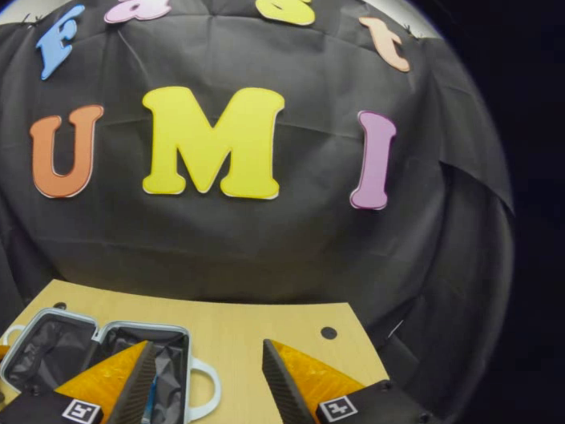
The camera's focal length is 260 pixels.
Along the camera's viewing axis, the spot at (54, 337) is 33.5 cm out.
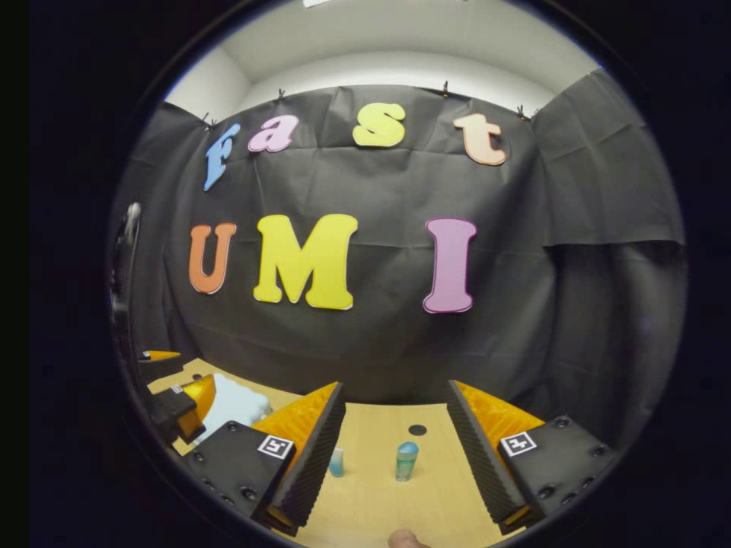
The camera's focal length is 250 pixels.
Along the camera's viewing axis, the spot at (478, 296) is 69.7 cm out.
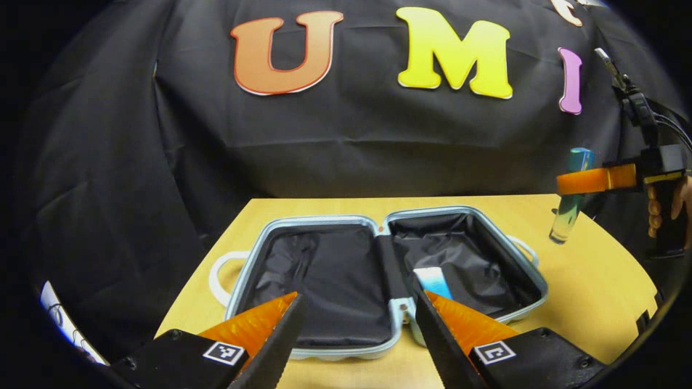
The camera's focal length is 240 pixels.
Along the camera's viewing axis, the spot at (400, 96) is 52.7 cm out.
